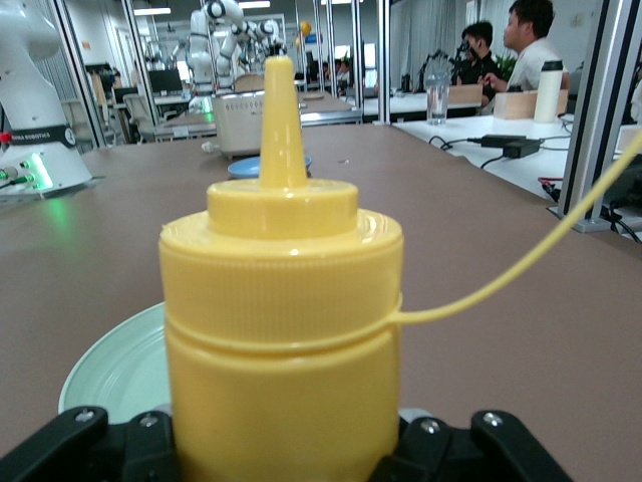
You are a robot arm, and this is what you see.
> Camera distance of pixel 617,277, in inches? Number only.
16.0
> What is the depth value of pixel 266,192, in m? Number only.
0.081
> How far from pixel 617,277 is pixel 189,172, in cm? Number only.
93.3
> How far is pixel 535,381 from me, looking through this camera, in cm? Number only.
28.5
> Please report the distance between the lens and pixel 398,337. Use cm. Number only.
9.1
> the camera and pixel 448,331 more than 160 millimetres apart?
yes
